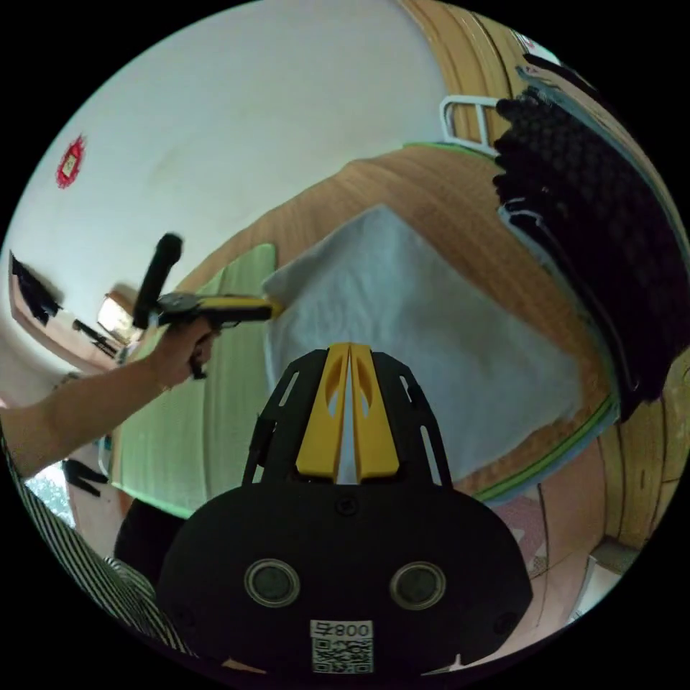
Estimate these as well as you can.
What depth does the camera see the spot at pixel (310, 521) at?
0.042 m
